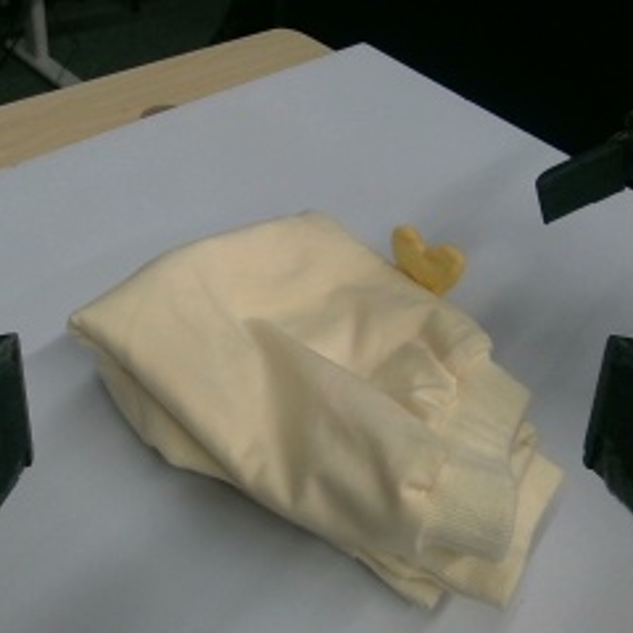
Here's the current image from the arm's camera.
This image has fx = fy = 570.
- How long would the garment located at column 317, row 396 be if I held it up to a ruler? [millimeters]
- ~208 mm
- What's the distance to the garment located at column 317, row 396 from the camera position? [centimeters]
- ~22.6 cm
